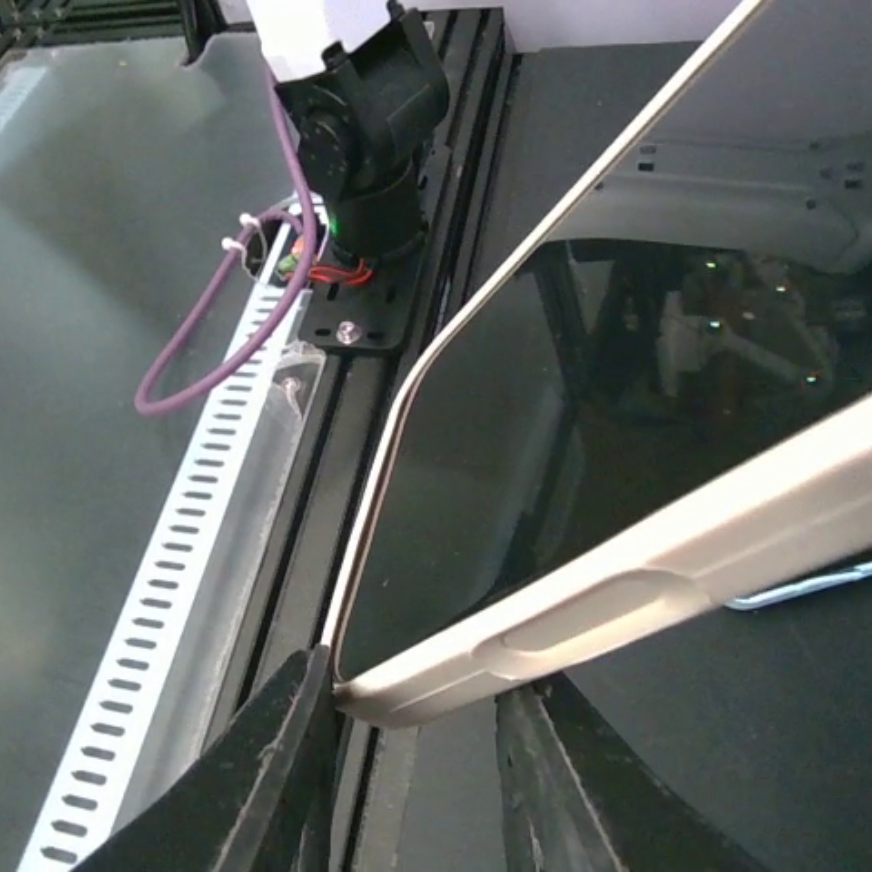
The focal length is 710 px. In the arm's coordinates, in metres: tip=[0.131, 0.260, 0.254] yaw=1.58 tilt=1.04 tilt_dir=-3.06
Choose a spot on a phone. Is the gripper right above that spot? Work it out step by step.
Phone: at (607, 504)
Where the gripper would land: (416, 685)
Error right in the picture ≈ 0.023 m
Error up in the picture ≈ 0.007 m
Picture right, in the arm's axes = (cos(yaw), sin(yaw)) = (cos(1.58), sin(1.58)) = (-0.009, 1.000)
Picture up, in the arm's axes = (-sin(yaw), cos(yaw)) = (-1.000, -0.009)
Move = error right · picture right + error up · picture up = 0.023 · (-0.009, 1.000) + 0.007 · (-1.000, -0.009) = (-0.007, 0.023) m
Goal = tip + move = (0.131, 0.260) + (-0.007, 0.023) = (0.124, 0.283) m
Distance to move = √((-0.007)² + 0.023²) = 0.024 m
Lined up (within 0.02 m)? 0.024 ≥ 0.02, so no
